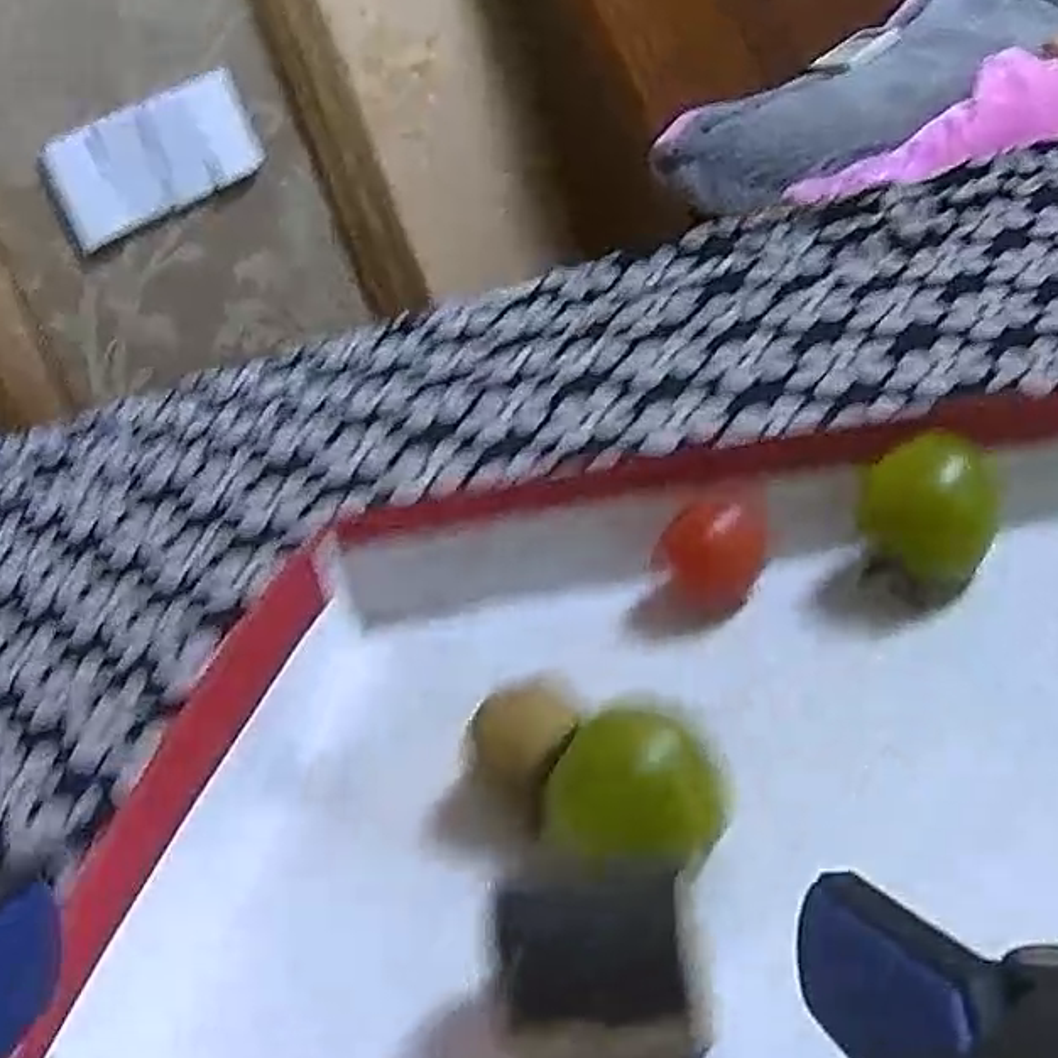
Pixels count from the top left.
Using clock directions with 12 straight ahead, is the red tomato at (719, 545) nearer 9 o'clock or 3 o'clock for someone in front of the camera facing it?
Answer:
9 o'clock
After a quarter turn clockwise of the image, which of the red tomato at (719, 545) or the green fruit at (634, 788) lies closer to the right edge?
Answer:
the red tomato
